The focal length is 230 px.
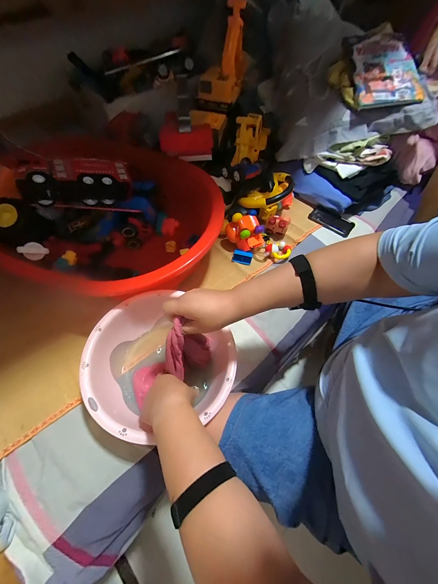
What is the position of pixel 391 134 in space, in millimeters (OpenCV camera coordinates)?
(574, -524, 775)

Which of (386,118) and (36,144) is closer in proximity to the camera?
(386,118)

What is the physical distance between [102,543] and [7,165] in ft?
3.146

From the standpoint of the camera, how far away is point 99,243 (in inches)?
29.61

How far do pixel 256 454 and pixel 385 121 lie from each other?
3.313ft

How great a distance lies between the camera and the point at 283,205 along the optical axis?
833mm

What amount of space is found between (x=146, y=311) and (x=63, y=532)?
414 millimetres

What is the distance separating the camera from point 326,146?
78.7 cm

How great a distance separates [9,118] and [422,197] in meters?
1.743

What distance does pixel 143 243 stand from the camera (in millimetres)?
748

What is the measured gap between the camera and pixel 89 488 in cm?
44.5

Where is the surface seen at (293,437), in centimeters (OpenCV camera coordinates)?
(13.7, 27.0, 43.1)

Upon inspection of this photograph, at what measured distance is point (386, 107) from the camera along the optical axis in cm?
72.5

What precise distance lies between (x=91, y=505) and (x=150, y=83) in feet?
4.745

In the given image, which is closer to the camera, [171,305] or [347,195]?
[171,305]

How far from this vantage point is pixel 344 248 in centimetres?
37.0

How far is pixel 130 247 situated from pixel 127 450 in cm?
54.6

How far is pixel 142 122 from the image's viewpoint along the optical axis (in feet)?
2.924

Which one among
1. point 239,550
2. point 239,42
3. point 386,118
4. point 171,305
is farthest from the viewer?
point 239,42

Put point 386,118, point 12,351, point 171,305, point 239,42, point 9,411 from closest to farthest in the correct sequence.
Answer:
point 171,305
point 9,411
point 12,351
point 386,118
point 239,42

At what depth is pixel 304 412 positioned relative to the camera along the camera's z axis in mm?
472

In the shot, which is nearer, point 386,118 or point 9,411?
point 9,411

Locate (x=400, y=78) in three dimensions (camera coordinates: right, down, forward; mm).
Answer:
(563, -660, 721)
